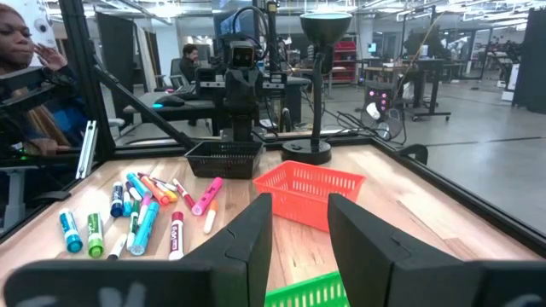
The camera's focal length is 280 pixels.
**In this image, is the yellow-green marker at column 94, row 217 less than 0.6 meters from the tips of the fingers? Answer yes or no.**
Yes.

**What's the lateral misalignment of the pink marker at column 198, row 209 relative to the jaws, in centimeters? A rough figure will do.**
Left by 14 centimeters.

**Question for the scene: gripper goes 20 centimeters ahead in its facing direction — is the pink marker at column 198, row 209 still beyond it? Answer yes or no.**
Yes.

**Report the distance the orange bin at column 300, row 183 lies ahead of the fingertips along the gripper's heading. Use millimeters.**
About 373 millimeters.

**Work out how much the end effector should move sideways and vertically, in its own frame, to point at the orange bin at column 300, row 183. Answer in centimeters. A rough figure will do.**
Right by 4 centimeters, down by 18 centimeters.

